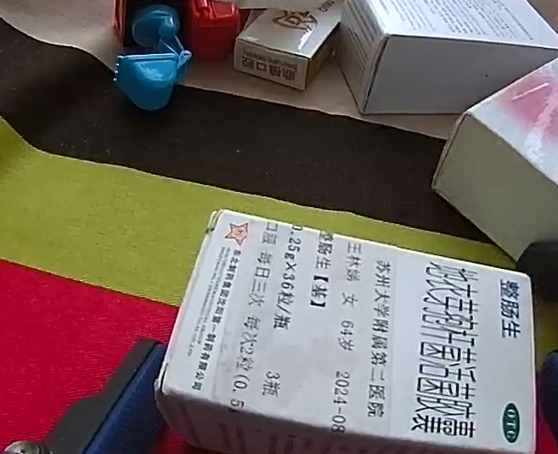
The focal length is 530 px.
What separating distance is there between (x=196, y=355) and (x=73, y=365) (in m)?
0.05

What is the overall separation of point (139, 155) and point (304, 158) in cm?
5.4

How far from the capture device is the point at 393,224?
159 mm

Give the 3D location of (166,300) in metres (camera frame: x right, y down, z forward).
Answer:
(-0.030, 0.019, 0.136)

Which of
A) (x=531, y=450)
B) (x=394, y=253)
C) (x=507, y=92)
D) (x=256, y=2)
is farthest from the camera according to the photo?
(x=256, y=2)

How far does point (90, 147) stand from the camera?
0.17 m

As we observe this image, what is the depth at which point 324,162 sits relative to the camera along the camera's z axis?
6.76 inches

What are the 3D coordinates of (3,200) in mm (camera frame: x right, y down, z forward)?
(-86, -7, 149)

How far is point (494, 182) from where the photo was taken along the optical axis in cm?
14.5

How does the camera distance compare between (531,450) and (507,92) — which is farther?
(507,92)

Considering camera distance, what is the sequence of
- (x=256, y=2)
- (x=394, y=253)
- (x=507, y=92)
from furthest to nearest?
(x=256, y=2), (x=507, y=92), (x=394, y=253)

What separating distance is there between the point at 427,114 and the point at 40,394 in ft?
0.53

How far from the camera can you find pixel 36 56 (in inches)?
6.72

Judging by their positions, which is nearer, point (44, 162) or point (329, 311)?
point (329, 311)

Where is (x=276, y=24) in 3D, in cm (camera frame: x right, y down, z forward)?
(-0.2, -7.7, 19.2)

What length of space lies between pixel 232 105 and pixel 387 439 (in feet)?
0.44

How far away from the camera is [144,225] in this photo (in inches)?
5.90

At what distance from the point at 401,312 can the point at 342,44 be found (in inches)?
5.25

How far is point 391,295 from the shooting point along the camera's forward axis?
0.318 feet

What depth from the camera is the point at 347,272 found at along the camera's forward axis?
100mm

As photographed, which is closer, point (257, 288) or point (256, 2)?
point (257, 288)

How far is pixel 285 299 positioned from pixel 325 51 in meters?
0.13

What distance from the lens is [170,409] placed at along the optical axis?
0.300 ft
